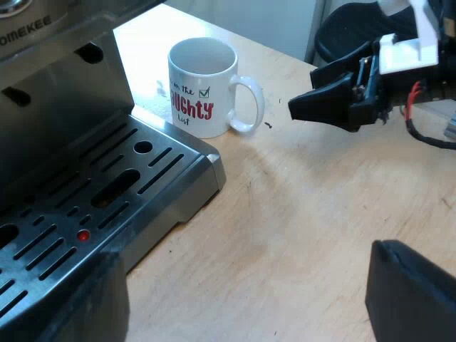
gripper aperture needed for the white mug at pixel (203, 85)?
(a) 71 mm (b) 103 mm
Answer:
b
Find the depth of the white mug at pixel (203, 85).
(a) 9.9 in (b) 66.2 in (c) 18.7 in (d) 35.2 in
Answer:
c
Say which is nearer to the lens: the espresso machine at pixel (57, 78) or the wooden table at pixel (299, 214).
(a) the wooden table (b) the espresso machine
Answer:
b
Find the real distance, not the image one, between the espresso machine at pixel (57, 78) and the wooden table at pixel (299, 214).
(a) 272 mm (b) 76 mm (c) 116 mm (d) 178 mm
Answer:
a
